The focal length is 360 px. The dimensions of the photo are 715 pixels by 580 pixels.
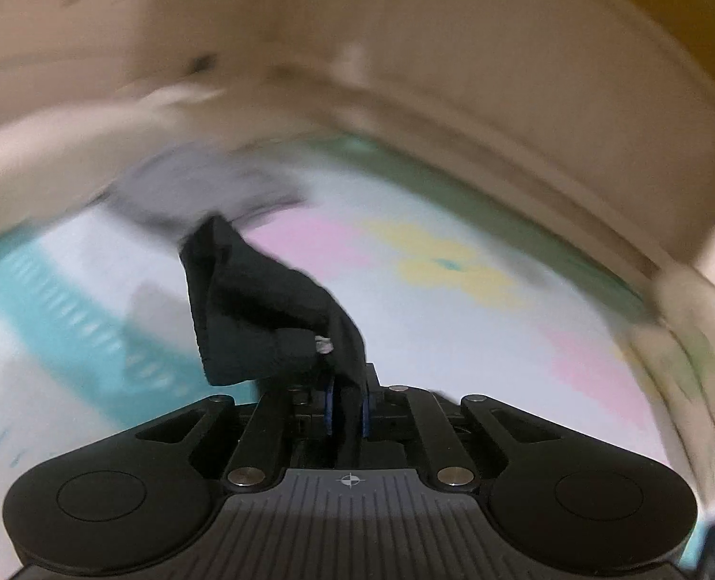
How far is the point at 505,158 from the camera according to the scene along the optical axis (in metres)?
1.059

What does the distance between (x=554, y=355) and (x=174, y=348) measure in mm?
562

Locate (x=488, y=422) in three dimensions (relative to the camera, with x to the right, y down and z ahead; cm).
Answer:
(3.3, 3.3, 8.0)

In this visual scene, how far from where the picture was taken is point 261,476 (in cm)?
6.0

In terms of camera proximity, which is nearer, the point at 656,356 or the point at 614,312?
the point at 656,356

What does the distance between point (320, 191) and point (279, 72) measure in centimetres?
71.3

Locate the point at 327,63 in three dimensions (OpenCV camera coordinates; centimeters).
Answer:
(-10.0, -77.1, 102.4)

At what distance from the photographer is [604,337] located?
27.30 inches

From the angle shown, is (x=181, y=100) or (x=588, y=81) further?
(x=588, y=81)

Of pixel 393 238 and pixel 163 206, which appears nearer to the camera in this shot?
pixel 163 206

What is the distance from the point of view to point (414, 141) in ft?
3.629

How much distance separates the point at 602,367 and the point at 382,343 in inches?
19.38

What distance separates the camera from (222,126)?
686mm

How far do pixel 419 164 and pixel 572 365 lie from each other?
85.4 cm

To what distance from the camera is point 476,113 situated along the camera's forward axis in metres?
1.038

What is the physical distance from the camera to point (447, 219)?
876 mm

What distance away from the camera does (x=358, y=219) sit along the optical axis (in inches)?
26.05

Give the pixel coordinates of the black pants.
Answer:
(259,316)
